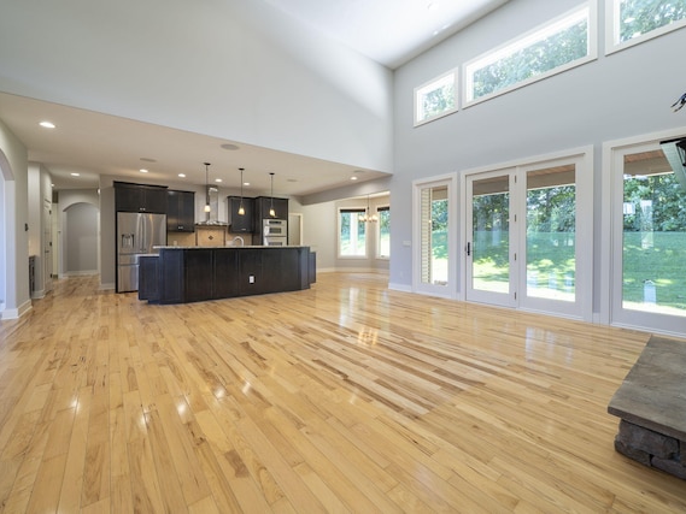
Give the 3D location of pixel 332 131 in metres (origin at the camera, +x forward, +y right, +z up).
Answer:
(5.87, -0.21, 2.44)

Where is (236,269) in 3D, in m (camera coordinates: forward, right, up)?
(6.06, -2.13, -0.24)

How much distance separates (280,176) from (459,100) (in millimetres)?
4220

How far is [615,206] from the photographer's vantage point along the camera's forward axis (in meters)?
3.86

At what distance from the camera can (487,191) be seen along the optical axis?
5241 millimetres

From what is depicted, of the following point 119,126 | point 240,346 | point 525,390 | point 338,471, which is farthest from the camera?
point 119,126

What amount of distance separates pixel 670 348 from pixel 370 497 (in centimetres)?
248

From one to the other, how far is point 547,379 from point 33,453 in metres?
3.21

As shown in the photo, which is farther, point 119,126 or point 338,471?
point 119,126

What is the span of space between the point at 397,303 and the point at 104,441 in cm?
435

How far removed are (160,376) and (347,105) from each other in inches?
223

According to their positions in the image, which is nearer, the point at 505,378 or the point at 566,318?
the point at 505,378

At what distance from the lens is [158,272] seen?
5.33m

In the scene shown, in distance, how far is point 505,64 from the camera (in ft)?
16.5

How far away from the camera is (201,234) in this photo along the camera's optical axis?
8.59m

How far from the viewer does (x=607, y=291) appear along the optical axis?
12.8 ft

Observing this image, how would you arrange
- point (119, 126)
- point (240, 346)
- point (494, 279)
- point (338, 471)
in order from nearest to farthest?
1. point (338, 471)
2. point (240, 346)
3. point (119, 126)
4. point (494, 279)

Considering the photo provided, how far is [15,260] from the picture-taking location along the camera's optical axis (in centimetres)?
437

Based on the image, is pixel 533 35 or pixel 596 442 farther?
pixel 533 35

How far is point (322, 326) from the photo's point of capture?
3.82 meters

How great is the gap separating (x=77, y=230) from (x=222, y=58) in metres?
9.56

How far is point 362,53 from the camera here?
6342 millimetres

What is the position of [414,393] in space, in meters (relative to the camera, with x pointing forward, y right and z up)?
(2.11, 0.50, -0.95)
